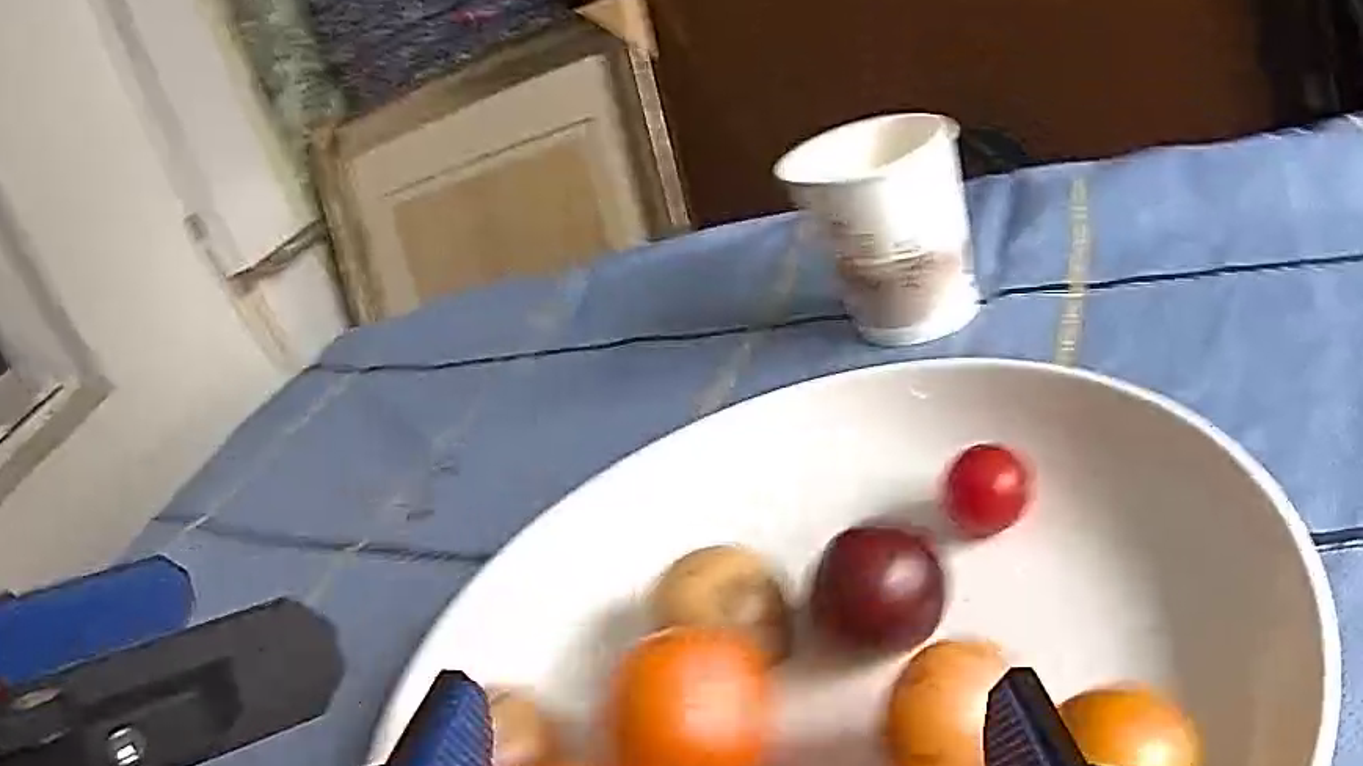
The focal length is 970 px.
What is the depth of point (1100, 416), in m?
0.278
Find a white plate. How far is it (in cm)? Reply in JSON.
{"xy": [1158, 558], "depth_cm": 24.7}
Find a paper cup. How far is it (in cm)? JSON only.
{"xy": [879, 189], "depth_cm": 36.7}
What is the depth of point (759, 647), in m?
0.265
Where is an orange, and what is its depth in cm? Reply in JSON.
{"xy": [697, 685], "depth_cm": 21.9}
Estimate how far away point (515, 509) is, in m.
0.419
